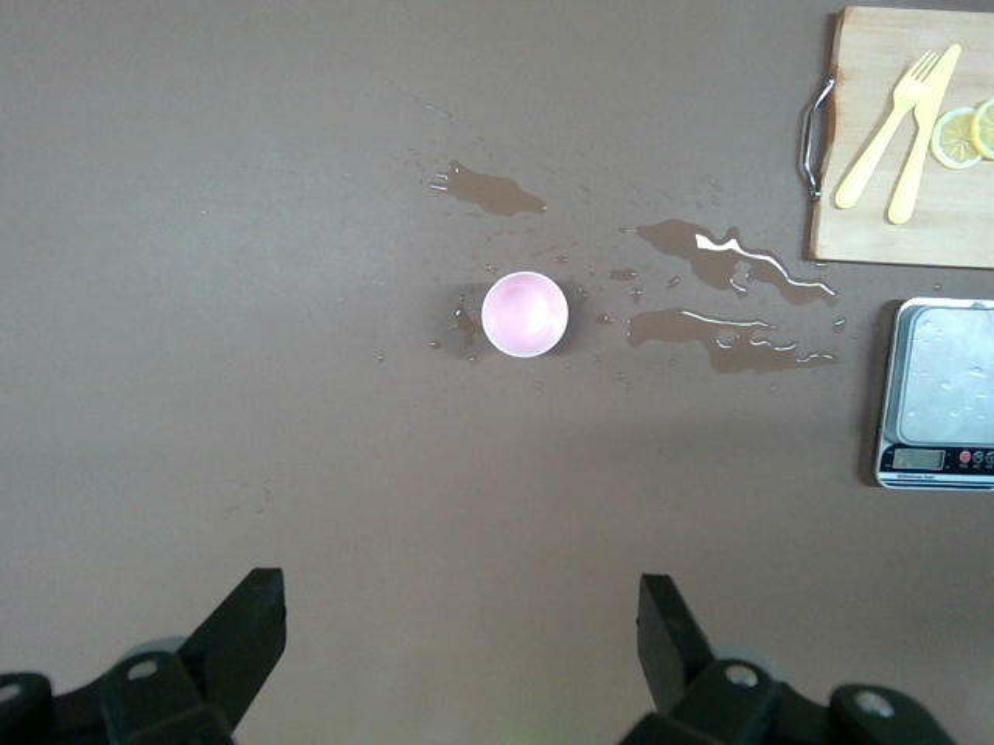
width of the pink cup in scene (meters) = 0.079
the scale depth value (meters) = 0.612
